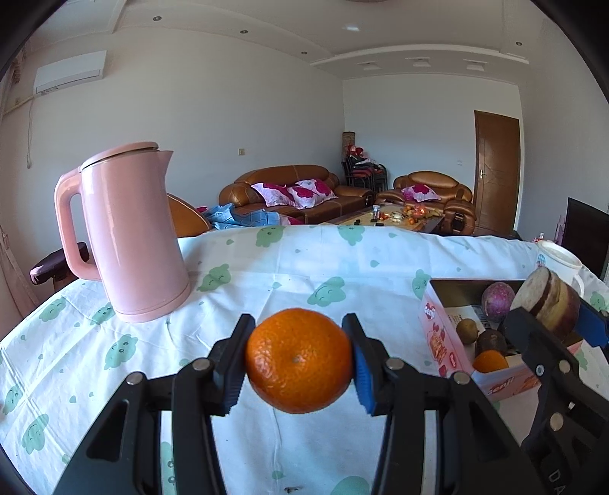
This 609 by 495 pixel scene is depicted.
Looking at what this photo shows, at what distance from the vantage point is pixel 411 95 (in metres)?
3.067

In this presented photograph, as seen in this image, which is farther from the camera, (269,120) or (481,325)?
(269,120)

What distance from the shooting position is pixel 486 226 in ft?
10.139

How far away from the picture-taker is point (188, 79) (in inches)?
70.63

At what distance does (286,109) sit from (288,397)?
371.1cm

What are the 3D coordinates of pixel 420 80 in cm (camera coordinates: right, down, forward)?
(222.1, -326.3, 283.7)

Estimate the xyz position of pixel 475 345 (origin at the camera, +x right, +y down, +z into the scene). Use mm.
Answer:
(180, 86, 172)

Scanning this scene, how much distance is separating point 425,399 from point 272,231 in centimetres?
35.0

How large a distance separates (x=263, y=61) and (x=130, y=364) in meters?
3.673

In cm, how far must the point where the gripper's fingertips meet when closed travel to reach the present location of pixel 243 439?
10.4

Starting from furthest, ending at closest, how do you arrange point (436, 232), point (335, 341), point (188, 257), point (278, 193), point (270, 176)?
1. point (270, 176)
2. point (278, 193)
3. point (436, 232)
4. point (188, 257)
5. point (335, 341)

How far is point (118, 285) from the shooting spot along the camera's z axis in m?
0.238

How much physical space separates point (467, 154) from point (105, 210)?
4.491 meters

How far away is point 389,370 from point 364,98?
4.979 meters

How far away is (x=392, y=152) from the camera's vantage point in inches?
146.97

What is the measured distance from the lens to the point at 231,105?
2323mm

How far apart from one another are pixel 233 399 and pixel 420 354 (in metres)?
0.201

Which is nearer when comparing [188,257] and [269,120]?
[188,257]

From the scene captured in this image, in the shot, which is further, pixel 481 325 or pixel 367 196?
pixel 367 196

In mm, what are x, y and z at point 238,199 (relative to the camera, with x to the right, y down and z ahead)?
(-640, -660, 2399)

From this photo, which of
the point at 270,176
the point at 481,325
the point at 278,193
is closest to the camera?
the point at 481,325

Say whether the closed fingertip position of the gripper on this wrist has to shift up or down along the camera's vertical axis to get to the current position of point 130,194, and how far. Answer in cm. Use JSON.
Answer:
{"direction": "up", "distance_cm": 11.4}

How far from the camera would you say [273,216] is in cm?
157.6

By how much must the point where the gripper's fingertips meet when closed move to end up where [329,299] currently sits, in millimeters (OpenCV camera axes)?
(42, 16, 171)

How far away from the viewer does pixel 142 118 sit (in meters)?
1.606

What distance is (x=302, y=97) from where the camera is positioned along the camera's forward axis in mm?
3119

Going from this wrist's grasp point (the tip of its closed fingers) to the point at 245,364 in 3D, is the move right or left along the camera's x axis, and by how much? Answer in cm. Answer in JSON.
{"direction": "left", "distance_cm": 2.1}
